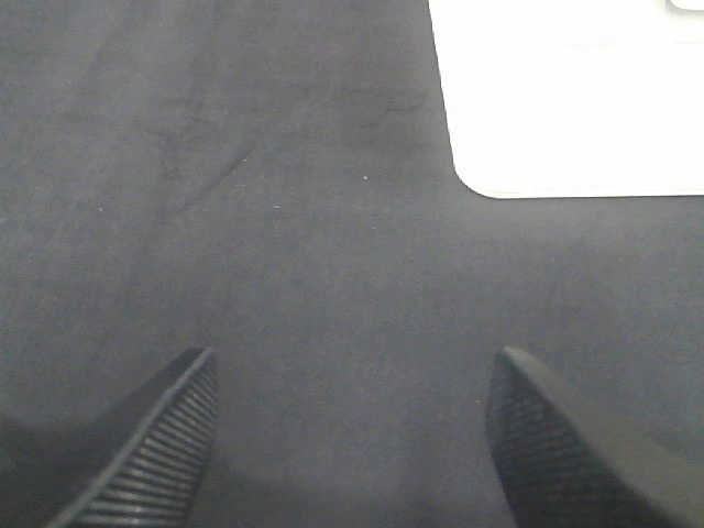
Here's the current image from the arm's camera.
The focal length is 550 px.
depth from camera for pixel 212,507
roughly 29.4cm
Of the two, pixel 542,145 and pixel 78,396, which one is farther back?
pixel 542,145
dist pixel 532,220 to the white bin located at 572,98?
roughly 13.1cm
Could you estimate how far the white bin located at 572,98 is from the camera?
roughly 45.3cm
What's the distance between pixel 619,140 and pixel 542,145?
roughly 6.0cm
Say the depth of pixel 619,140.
roughly 43.0cm
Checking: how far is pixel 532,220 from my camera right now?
roughly 39.1cm
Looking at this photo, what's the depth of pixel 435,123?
roughly 44.3cm
